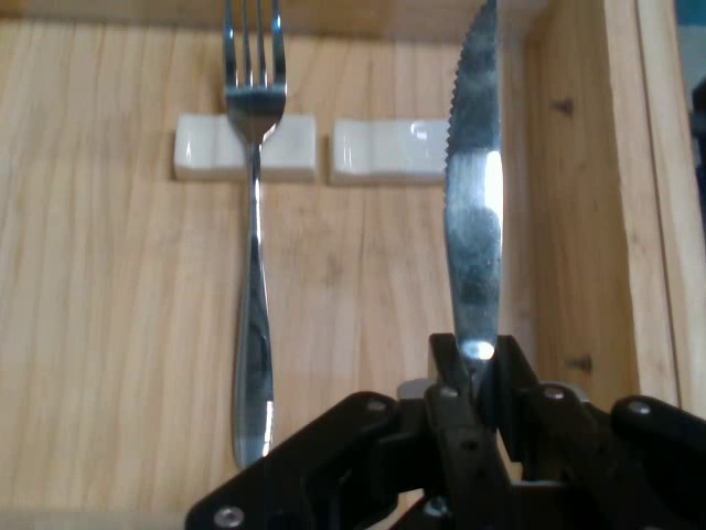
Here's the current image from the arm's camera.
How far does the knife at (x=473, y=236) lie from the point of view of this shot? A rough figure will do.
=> 7 inches.
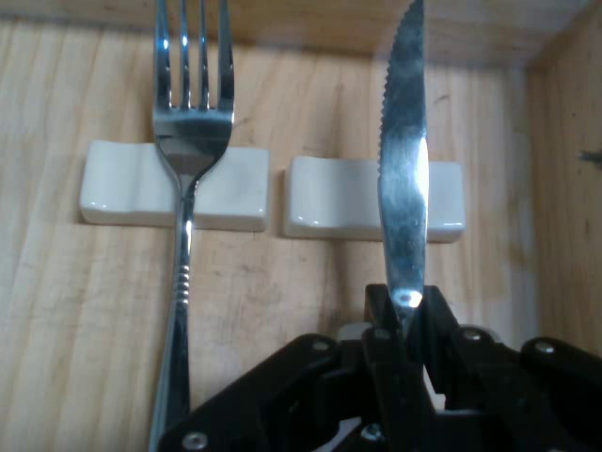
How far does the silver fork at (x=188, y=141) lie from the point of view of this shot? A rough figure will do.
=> 9 inches.
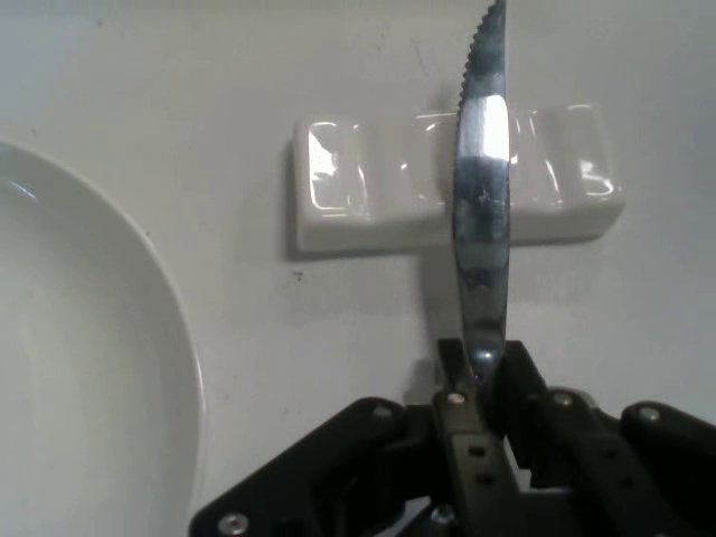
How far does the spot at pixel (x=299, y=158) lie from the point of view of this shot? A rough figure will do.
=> 8 inches.
